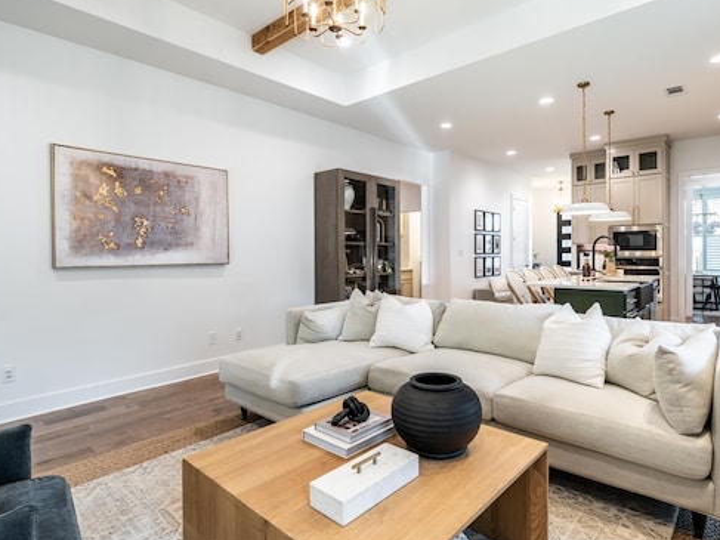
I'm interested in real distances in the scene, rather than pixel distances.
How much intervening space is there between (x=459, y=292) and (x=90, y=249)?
5159 mm

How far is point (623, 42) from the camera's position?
326 centimetres

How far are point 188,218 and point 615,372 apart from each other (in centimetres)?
361

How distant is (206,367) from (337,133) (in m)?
3.14

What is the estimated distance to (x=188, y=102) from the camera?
13.5 feet

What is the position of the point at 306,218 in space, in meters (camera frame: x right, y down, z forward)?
(-0.61, -0.61, 5.10)

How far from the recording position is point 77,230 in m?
3.48

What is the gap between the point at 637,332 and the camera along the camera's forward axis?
2.38 m

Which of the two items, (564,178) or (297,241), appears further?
(564,178)

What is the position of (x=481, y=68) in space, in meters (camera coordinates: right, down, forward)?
(1.09, -1.79, 3.79)

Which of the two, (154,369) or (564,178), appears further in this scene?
(564,178)

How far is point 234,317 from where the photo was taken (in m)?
4.51

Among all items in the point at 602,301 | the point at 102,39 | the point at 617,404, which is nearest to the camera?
the point at 617,404

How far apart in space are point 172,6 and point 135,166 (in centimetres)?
131

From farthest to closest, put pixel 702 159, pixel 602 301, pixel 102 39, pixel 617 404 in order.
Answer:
pixel 702 159, pixel 602 301, pixel 102 39, pixel 617 404

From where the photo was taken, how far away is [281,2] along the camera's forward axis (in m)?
3.47

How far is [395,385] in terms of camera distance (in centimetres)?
267

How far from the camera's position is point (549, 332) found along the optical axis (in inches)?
99.7

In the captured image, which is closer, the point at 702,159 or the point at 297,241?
the point at 297,241

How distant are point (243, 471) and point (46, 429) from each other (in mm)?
2308

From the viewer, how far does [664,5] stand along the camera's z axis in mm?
2764

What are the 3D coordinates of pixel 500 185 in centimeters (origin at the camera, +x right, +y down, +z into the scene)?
(270, -162, 817)

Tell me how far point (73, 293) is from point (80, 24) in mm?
1983
